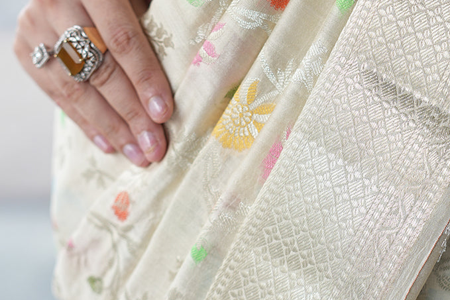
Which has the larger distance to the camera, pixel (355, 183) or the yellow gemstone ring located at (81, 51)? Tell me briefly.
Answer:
The yellow gemstone ring located at (81, 51), it's more distant.
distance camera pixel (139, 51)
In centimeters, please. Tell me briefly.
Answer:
Its depth is about 62 cm.
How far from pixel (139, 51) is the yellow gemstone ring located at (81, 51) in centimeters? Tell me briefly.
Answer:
Around 4 cm, point to point.
